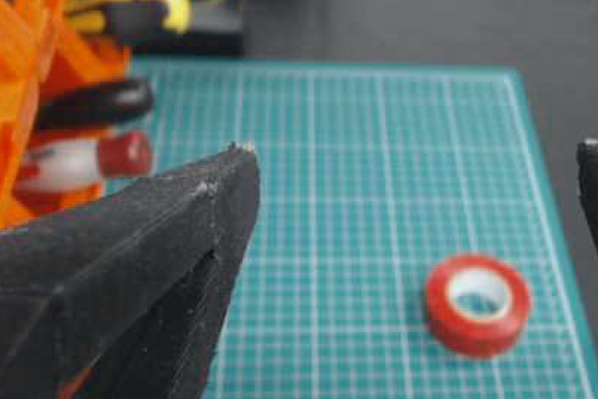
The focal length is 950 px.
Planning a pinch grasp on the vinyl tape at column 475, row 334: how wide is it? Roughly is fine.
6cm

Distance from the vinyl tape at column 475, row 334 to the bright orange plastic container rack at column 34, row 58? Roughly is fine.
31cm

